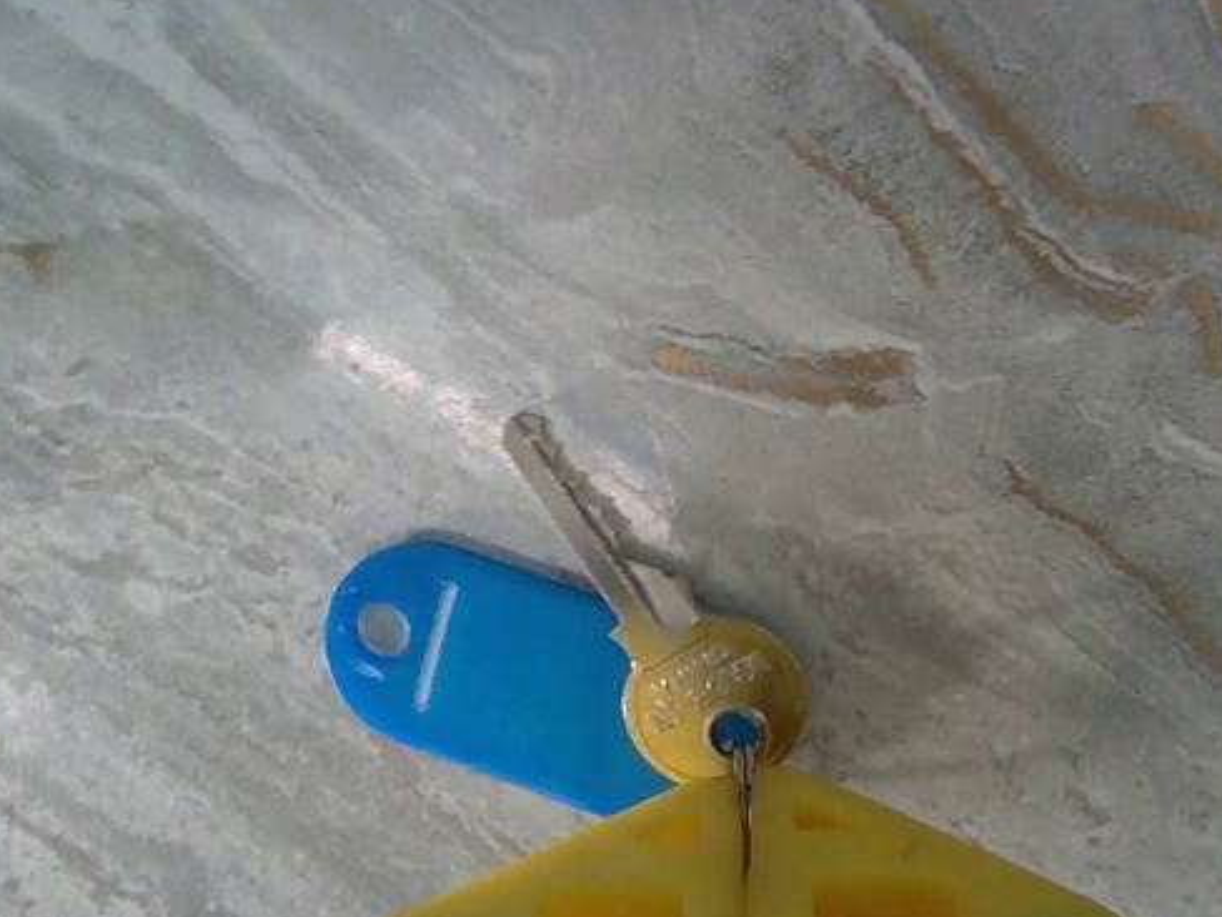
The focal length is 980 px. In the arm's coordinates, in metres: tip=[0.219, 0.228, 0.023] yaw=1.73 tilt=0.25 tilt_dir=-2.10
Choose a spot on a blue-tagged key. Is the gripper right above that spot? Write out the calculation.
Blue-tagged key: pixel (712, 700)
Spot straight below the gripper: (756, 785)
Offset right in the picture ~ -0.004 m
Offset up in the picture ~ 0.011 m
Picture right, in the arm's axes = (cos(yaw), sin(yaw)) = (cos(1.73), sin(1.73)) = (-0.159, 0.987)
Picture up, in the arm's axes = (-sin(yaw), cos(yaw)) = (-0.987, -0.159)
Move = offset right * picture right + offset up * picture up = -0.004 * (-0.159, 0.987) + 0.011 * (-0.987, -0.159) = (-0.010, -0.006) m
Goal = tip + move = (0.219, 0.228) + (-0.010, -0.006) = (0.209, 0.222) m
Length of the move = sqrt((-0.010)**2 + (-0.006)**2) = 0.012 m
Lined up (within 0.02 m)? 0.012 < 0.02, so yes
